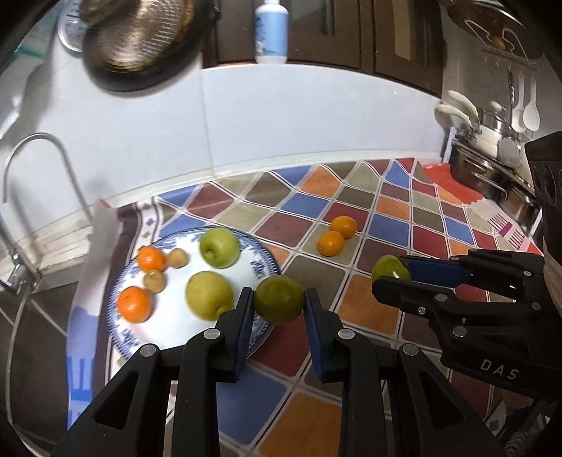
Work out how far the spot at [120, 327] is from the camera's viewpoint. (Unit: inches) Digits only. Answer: 7
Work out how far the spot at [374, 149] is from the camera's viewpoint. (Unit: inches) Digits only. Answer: 18
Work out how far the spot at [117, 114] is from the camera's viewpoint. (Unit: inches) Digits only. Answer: 9
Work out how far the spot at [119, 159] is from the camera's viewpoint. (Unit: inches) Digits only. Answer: 11
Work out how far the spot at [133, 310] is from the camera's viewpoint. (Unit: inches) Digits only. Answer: 7
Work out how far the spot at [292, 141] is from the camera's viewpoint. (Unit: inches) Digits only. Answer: 15
